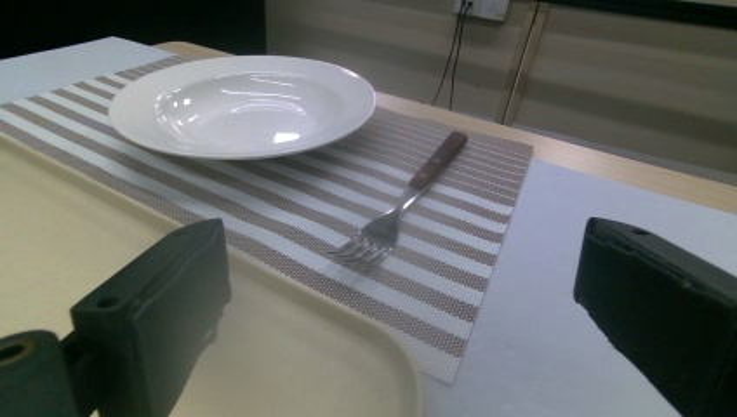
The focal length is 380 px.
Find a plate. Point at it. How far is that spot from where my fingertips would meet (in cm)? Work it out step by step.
Where the fingertips would meet: pixel (397, 237), depth ≈ 11.2 cm
Plate: pixel (233, 108), depth ≈ 35.6 cm
Forward = object depth - fingertip depth = 35.6 - 11.2 = 24.4 cm
Right of the fingertips ≈ -13.5 cm
Down from the fingertips ≈ -10.4 cm
Distance = √(forward² + right² + down²) = √(24.4² + (-13.5)² + (-10.4)²) = 29.8 cm
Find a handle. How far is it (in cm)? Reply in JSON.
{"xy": [449, 150], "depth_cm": 31.7}
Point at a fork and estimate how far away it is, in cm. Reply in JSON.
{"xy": [369, 247], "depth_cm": 23.0}
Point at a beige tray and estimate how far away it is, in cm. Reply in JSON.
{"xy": [303, 360], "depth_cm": 16.6}
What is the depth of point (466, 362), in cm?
17.4
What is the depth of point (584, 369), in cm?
17.5
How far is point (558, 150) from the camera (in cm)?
38.7
